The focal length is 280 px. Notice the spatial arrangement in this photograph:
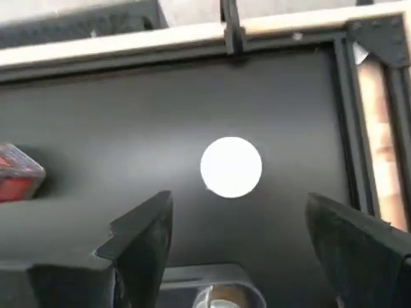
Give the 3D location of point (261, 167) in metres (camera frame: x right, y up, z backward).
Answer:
(0.061, -0.014, -0.300)

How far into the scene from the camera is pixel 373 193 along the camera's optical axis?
0.272 meters

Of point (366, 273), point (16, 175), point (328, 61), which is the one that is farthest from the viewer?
point (328, 61)

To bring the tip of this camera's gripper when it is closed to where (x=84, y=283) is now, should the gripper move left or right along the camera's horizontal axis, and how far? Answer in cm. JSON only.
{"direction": "left", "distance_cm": 3.5}

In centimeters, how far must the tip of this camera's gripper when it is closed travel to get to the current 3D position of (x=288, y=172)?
20.3

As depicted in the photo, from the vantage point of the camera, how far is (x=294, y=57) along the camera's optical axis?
30.7cm

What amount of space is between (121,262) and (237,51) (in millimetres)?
276

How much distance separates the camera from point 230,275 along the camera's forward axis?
246 millimetres

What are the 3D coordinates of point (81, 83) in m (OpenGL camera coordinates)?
(-0.147, 0.084, -0.332)

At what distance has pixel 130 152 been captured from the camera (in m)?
0.318

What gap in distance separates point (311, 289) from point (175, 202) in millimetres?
169

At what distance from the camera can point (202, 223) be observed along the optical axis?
30.1 centimetres

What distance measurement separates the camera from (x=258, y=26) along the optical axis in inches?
11.50

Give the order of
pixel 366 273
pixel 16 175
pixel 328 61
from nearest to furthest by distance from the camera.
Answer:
1. pixel 366 273
2. pixel 16 175
3. pixel 328 61

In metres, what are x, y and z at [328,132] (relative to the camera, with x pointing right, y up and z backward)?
(0.134, 0.024, -0.297)

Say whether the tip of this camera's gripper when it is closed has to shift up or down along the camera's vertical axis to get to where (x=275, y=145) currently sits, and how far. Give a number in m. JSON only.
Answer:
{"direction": "up", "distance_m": 0.028}

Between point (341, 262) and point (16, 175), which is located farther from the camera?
point (16, 175)

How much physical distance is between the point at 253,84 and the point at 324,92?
0.261 feet

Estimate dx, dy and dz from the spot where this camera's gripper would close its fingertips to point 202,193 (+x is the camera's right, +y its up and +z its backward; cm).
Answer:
(-1.7, -2.5, -19.6)

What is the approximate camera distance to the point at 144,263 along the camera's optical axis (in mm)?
75

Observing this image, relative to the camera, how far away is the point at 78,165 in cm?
32.3

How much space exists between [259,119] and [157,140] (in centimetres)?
11.7

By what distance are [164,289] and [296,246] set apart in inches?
5.61

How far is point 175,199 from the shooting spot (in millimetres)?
307

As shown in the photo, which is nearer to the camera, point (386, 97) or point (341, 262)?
point (341, 262)

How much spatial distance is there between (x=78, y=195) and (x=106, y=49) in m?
0.169

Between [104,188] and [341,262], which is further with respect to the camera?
[104,188]
